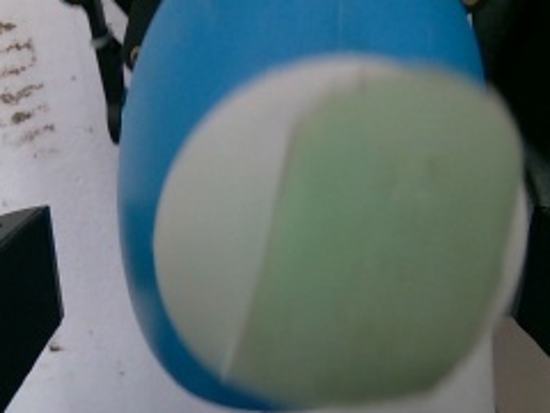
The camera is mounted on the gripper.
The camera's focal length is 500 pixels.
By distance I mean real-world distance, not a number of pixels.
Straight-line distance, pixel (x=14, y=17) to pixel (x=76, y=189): 9.4 cm.
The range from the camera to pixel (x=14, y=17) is 24.9 cm.
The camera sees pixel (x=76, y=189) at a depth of 27.1 cm.
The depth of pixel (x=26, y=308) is 8.7 cm.
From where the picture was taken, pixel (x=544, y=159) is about 38.6 cm away.
